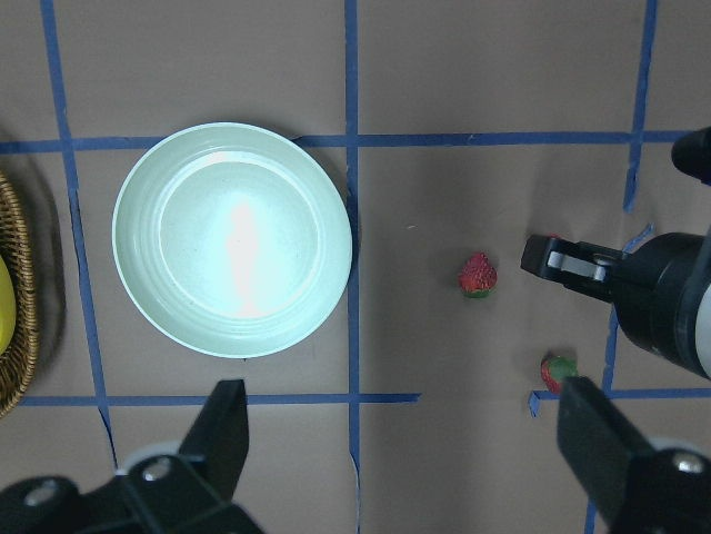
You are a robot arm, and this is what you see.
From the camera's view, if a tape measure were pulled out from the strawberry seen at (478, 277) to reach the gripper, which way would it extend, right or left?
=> left
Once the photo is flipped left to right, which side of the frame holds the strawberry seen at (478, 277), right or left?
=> left
